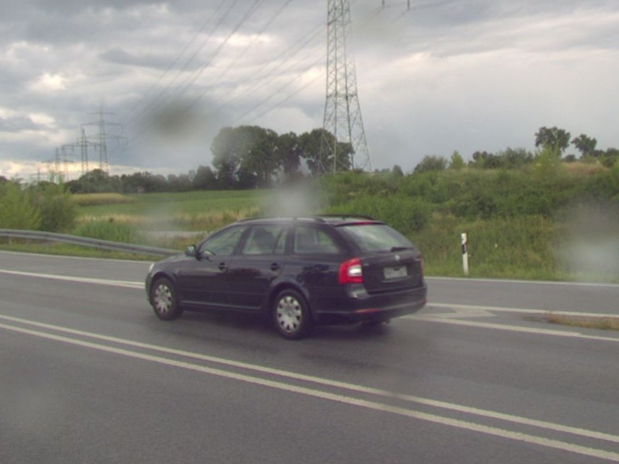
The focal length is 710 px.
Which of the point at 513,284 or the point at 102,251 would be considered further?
the point at 102,251

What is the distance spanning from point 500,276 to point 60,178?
47361 millimetres

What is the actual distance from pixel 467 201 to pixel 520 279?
4022 centimetres

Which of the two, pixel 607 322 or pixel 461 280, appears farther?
pixel 607 322

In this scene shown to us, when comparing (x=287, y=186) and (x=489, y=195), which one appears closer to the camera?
(x=489, y=195)

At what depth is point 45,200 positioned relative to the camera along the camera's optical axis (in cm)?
4748

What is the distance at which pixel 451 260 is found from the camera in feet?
23.3

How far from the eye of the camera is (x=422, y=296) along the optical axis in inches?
283

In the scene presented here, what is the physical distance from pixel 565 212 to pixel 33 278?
32.2 metres

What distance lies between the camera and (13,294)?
47.0 ft

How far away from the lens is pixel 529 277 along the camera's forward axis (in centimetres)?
737

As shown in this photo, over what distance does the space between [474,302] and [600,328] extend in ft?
10.3

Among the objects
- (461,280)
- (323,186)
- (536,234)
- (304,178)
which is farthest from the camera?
(304,178)

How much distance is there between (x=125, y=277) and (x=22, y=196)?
33177 millimetres

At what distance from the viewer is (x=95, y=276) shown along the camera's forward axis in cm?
1848

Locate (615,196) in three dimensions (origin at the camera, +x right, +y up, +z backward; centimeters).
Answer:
(1898, 215, -4290)

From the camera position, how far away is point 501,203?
4389cm

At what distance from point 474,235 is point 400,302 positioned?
18.3 meters

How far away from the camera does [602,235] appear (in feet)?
76.9

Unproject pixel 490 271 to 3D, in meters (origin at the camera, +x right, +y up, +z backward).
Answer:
(1.78, -0.37, -6.88)

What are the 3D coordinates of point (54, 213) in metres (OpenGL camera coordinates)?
(-16.36, 1.20, -46.76)

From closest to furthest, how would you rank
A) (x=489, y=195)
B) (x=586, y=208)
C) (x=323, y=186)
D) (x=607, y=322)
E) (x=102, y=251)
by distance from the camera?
1. (x=607, y=322)
2. (x=102, y=251)
3. (x=586, y=208)
4. (x=489, y=195)
5. (x=323, y=186)

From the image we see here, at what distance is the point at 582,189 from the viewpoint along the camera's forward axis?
4359 centimetres
